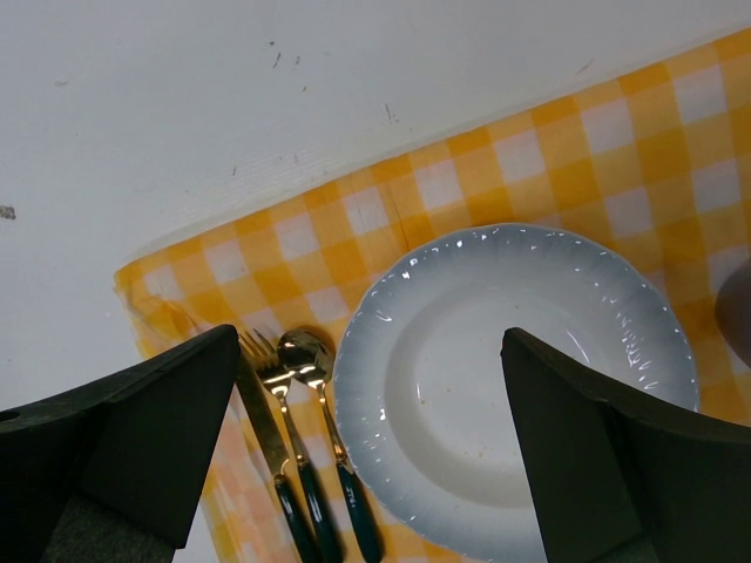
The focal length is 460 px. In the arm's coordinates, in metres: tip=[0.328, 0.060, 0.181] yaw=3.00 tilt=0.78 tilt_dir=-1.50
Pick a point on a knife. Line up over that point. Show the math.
Knife: at (259, 413)
Where the gripper would land: (421, 287)
Offset right in the image ~ -0.121 m
Offset up in the image ~ -0.100 m
Image right, in the arm's axes = (cos(yaw), sin(yaw)) = (cos(3.00), sin(3.00)) = (-0.990, 0.141)
Image up, in the arm's axes = (-sin(yaw), cos(yaw)) = (-0.141, -0.990)
Move = offset right * image right + offset up * image up = -0.121 * (-0.990, 0.141) + (-0.100) * (-0.141, -0.990) = (0.134, 0.082) m
Target = tip + move = (0.328, 0.060) + (0.134, 0.082) = (0.462, 0.142) m
Length of the move = sqrt(0.134**2 + 0.082**2) = 0.157 m
Already lined up (within 0.02 m)? 0.157 >= 0.02, so no
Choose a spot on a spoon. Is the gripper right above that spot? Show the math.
Spoon: at (303, 352)
Where the gripper would land: (421, 287)
Offset right in the image ~ -0.079 m
Offset up in the image ~ -0.048 m
Image right, in the arm's axes = (cos(yaw), sin(yaw)) = (cos(3.00), sin(3.00)) = (-0.990, 0.141)
Image up, in the arm's axes = (-sin(yaw), cos(yaw)) = (-0.141, -0.990)
Move = offset right * image right + offset up * image up = -0.079 * (-0.990, 0.141) + (-0.048) * (-0.141, -0.990) = (0.085, 0.036) m
Target = tip + move = (0.328, 0.060) + (0.085, 0.036) = (0.413, 0.096) m
Length of the move = sqrt(0.085**2 + 0.036**2) = 0.092 m
Lined up (within 0.02 m)? 0.092 >= 0.02, so no
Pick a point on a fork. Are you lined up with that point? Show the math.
Fork: at (275, 375)
Where the gripper would land: (421, 287)
Offset right in the image ~ -0.106 m
Offset up in the image ~ -0.070 m
Image right, in the arm's axes = (cos(yaw), sin(yaw)) = (cos(3.00), sin(3.00)) = (-0.990, 0.141)
Image up, in the arm's axes = (-sin(yaw), cos(yaw)) = (-0.141, -0.990)
Move = offset right * image right + offset up * image up = -0.106 * (-0.990, 0.141) + (-0.070) * (-0.141, -0.990) = (0.115, 0.054) m
Target = tip + move = (0.328, 0.060) + (0.115, 0.054) = (0.443, 0.114) m
Length of the move = sqrt(0.115**2 + 0.054**2) = 0.127 m
Lined up (within 0.02 m)? 0.127 >= 0.02, so no
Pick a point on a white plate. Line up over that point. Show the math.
White plate: at (424, 415)
Where the gripper would land: (421, 287)
Offset right in the image ~ 0.000 m
Offset up in the image ~ -0.090 m
Image right, in the arm's axes = (cos(yaw), sin(yaw)) = (cos(3.00), sin(3.00)) = (-0.990, 0.141)
Image up, in the arm's axes = (-sin(yaw), cos(yaw)) = (-0.141, -0.990)
Move = offset right * image right + offset up * image up = 0.000 * (-0.990, 0.141) + (-0.090) * (-0.141, -0.990) = (0.013, 0.089) m
Target = tip + move = (0.328, 0.060) + (0.013, 0.089) = (0.341, 0.149) m
Length of the move = sqrt(0.013**2 + 0.089**2) = 0.090 m
Already lined up (within 0.02 m)? 0.090 >= 0.02, so no
